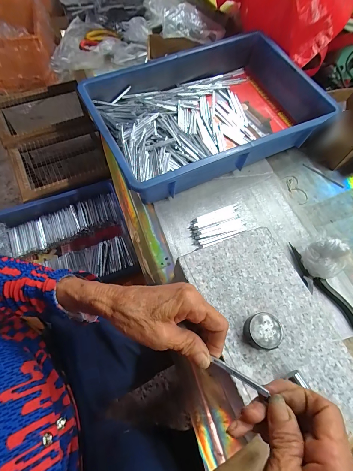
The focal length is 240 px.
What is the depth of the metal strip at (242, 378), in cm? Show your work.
Endpoints: (211, 357), (270, 396)
Real size ≈ 5.9 cm
Size in pixels = √((270 - 211)² + (396 - 357)²) = 71 px
Depth = focal length × real size / size in pixels = 240 × 5.9 / 71 = 19.9 cm
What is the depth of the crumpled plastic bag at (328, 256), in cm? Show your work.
Endpoints: (301, 255), (350, 255)
Real size ≈ 7.7 cm
Size in pixels = 350 - 301 = 49 px
Depth = focal length × real size / size in pixels = 240 × 7.7 / 49 = 37.7 cm
